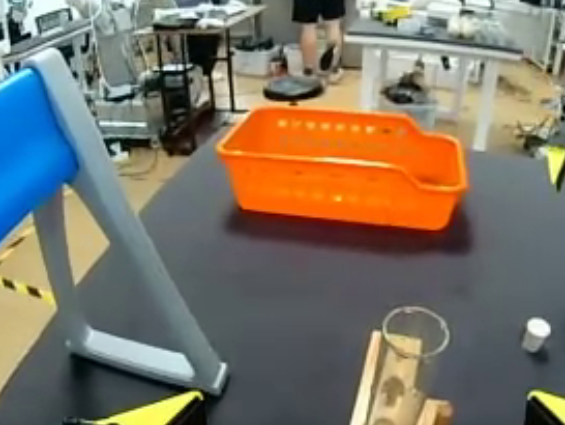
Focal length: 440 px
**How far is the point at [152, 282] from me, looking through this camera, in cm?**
28.6 cm.

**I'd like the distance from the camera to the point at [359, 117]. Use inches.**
23.2 in.

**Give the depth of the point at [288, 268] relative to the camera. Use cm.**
46.6 cm.

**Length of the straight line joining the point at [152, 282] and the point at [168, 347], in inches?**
5.0 in.

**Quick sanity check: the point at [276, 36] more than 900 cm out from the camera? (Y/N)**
N.

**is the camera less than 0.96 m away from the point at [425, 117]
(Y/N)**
N.

